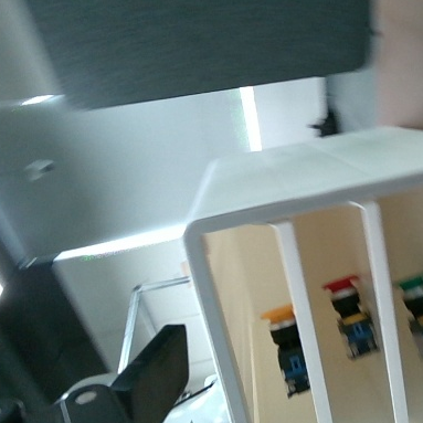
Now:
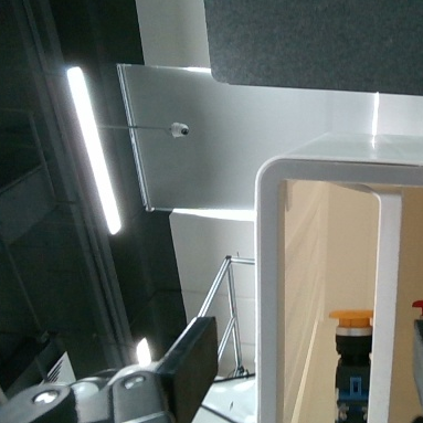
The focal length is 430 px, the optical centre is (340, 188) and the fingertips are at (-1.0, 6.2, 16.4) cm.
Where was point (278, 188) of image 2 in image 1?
[199, 241]
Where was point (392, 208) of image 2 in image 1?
[286, 231]
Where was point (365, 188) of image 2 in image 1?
[263, 222]
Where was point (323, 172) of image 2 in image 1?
[229, 222]
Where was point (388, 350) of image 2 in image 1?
[310, 330]
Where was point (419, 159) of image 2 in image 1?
[296, 190]
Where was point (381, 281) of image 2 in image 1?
[292, 283]
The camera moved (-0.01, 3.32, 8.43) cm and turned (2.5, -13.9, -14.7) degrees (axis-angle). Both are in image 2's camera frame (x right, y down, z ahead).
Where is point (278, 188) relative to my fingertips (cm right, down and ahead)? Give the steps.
Match in image 1: (199, 241)
Lens distortion: small
Corrected for the turn = (199, 241) rotated by (-2.5, 13.9, 14.7) degrees = (296, 234)
Parallax in y = 234 - 188 = 46 px
Pixels from centre = 234 - 188 = 46 px
Depth = (focal length * move down - pixels from centre * move ahead) / parallax = (430 * 3.32 - 46 * 8.43) / 46 = (1427.6 - 387.78) / 46 = 1039.82 / 46 = 22.6 cm
Right of the camera = (x - centre x) * depth / focal length = (278 - 340) * 22.6 / 430 = -3.3 cm
Down from the camera = (y - centre y) * depth / focal length = (188 - 188) * 22.6 / 430 = 0.0 cm
Offset = (right, down, depth) - fingertips = (-3.3, 0.0, 22.6) - (-1.0, 6.2, 16.4) = (-2.3, -6.2, 6.2) cm
Between the fingers? no
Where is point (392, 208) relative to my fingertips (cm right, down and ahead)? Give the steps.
Match in image 1: (286, 231)
Lens distortion: small
Corrected for the turn = (286, 231) rotated by (-2.5, 13.9, 14.7) degrees = (378, 248)
Parallax in y = 248 - 208 = 40 px
Pixels from centre = 248 - 188 = 60 px
Depth = (focal length * move down - pixels from centre * move ahead) / parallax = (430 * 3.32 - 60 * 8.43) / 40 = (1427.6 - 505.8) / 40 = 921.8 / 40 = 23.0 cm
Right of the camera = (x - centre x) * depth / focal length = (392 - 340) * 23.0 / 430 = 2.8 cm
Down from the camera = (y - centre y) * depth / focal length = (208 - 188) * 23.0 / 430 = 1.1 cm
Offset = (right, down, depth) - fingertips = (2.8, 1.1, 23.0) - (-1.0, 6.2, 16.4) = (3.8, -5.1, 6.6) cm
Between the fingers? no
